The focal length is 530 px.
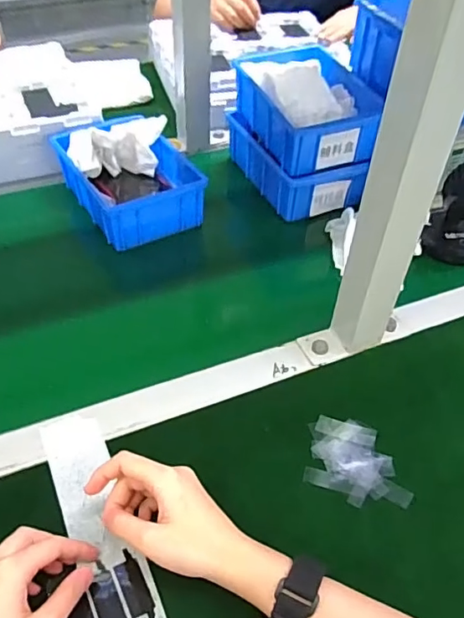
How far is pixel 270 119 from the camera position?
2.254ft

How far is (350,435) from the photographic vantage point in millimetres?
459

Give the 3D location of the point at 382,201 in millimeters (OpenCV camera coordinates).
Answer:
(118, -80, 434)

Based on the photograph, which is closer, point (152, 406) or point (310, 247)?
point (152, 406)

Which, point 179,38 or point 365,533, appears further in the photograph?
point 179,38

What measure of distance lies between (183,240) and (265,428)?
310 mm

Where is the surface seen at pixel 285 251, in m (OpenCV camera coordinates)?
(0.072, -0.072, 0.737)

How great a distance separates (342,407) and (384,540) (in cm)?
13.0

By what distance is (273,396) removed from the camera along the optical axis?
49.1 centimetres

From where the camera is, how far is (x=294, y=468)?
1.436ft

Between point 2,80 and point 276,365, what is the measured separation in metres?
0.627

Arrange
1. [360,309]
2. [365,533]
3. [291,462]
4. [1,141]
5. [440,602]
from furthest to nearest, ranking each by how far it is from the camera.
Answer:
[1,141] → [360,309] → [291,462] → [365,533] → [440,602]

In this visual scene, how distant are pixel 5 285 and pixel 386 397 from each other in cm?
46.8

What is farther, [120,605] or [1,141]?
[1,141]

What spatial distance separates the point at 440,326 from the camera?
1.854 ft

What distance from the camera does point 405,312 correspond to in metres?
0.582

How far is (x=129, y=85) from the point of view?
0.917m

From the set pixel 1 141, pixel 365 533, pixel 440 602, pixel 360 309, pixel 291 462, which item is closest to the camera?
pixel 440 602

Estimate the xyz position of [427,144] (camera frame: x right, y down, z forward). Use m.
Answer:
(0.139, -0.113, 0.400)

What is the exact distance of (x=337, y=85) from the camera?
738 millimetres

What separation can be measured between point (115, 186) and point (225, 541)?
0.533m

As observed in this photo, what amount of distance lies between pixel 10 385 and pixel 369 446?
47.0cm

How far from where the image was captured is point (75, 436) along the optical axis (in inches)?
17.66
